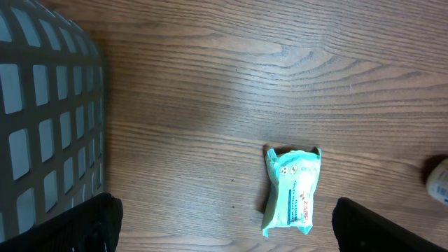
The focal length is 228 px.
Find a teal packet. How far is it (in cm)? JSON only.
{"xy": [293, 189], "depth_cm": 29.4}
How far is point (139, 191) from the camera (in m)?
0.314
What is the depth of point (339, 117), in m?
0.298
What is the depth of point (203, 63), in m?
0.273
